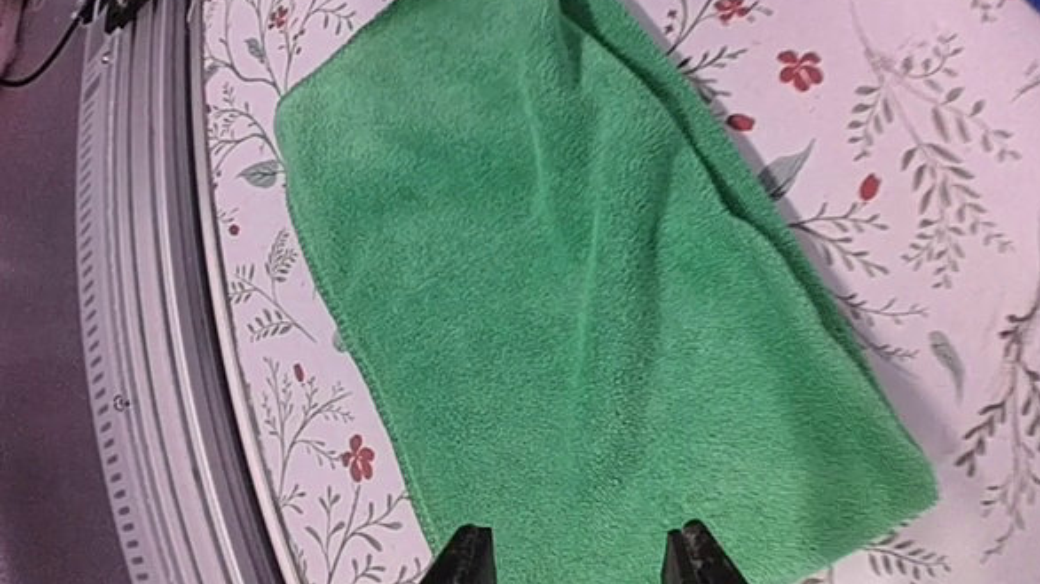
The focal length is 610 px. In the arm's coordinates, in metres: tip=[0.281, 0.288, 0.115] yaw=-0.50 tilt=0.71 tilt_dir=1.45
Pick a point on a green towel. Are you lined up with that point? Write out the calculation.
Green towel: pixel (593, 332)
Where the gripper would land, going straight down: (663, 466)
Error right in the picture ~ -0.021 m
Error up in the picture ~ 0.042 m
Picture right, in the arm's axes = (cos(yaw), sin(yaw)) = (cos(-0.50), sin(-0.50)) = (0.878, -0.479)
Picture up, in the arm's axes = (-sin(yaw), cos(yaw)) = (0.479, 0.878)
Move = error right * picture right + error up * picture up = -0.021 * (0.878, -0.479) + 0.042 * (0.479, 0.878) = (0.002, 0.047) m
Goal = tip + move = (0.281, 0.288) + (0.002, 0.047) = (0.283, 0.335) m
Length of the move = sqrt(0.002**2 + 0.047**2) = 0.047 m
Lined up (within 0.02 m)? 0.047 >= 0.02, so no
